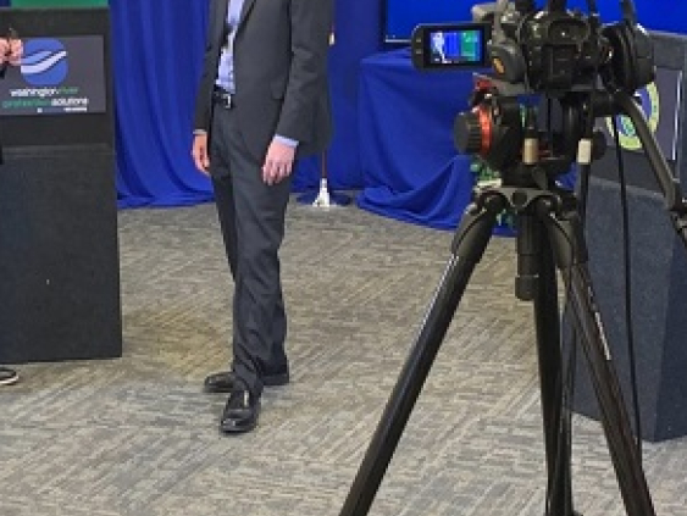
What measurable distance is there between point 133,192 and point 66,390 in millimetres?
3108

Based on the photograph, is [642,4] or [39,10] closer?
[39,10]

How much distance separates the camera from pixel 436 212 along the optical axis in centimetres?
825

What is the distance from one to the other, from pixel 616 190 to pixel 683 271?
0.39 metres

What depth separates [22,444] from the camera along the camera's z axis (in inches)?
202

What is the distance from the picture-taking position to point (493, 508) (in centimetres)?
463

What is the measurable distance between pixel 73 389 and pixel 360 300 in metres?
1.47

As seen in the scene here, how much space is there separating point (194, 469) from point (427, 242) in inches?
120

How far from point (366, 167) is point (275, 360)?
124 inches

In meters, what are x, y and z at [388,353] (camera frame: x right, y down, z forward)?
(0.15, 0.32, 6.03)

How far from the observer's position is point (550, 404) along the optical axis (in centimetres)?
236

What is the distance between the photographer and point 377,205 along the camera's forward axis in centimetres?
843

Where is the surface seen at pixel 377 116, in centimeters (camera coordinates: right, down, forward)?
(16, -65, 852)

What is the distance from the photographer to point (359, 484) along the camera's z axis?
2.34 metres

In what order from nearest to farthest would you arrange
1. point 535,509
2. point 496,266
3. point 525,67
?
point 525,67 < point 535,509 < point 496,266

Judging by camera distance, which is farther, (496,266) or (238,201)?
(496,266)

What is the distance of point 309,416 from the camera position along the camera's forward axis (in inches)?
211

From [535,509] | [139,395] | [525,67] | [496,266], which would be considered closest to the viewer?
[525,67]

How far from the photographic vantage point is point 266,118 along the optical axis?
17.2 ft

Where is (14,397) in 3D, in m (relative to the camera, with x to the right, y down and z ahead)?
(-1.00, 0.42, 5.56)

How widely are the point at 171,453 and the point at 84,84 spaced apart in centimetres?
137

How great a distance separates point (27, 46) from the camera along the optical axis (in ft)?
19.0

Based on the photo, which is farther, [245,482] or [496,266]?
[496,266]
